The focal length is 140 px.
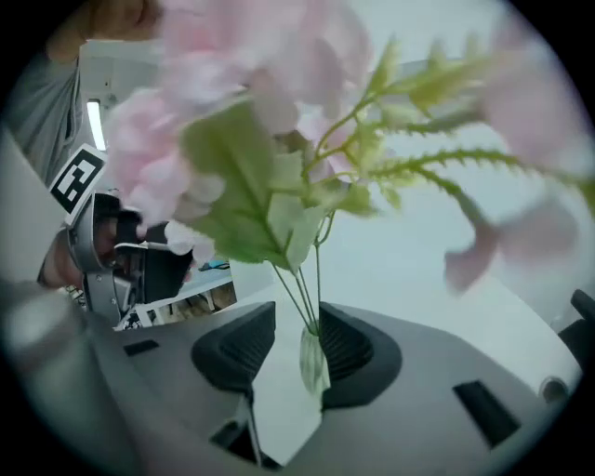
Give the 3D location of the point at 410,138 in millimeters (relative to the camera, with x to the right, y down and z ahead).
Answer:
(417, -364, 372)

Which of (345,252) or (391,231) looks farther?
(345,252)

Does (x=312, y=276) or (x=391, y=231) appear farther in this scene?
(x=312, y=276)

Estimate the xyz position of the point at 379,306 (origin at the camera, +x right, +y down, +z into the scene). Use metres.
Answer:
(0.327, 0.280, 0.479)

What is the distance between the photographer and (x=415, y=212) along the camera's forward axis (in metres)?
0.406

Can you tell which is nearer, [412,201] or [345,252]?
[412,201]

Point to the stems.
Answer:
[301, 289]

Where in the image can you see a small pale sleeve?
(313, 362)

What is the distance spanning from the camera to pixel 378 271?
1.632ft

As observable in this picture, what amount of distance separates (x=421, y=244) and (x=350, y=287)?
331mm

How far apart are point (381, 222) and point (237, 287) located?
32.98 inches

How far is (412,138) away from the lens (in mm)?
368

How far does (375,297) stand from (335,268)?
21.0 centimetres

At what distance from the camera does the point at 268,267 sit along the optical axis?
60.0cm

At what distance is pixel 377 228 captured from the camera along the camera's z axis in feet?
1.612

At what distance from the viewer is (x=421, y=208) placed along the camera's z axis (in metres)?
0.391

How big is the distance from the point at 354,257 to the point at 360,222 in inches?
5.64

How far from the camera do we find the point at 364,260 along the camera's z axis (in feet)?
1.735

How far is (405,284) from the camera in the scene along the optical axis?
0.433 meters
